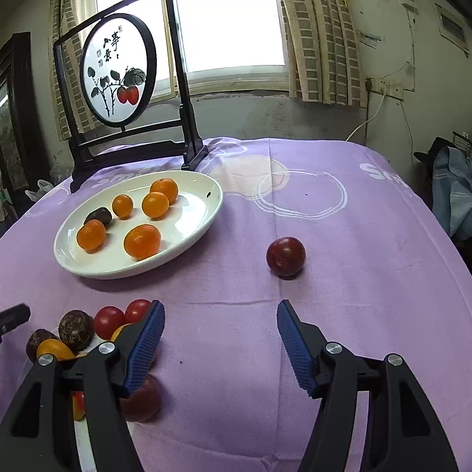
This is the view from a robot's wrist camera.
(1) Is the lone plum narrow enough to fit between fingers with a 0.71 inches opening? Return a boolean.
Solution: False
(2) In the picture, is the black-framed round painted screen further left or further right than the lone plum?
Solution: Left
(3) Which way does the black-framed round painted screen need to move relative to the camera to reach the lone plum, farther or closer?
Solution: Closer
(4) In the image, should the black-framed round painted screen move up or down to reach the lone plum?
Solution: Down
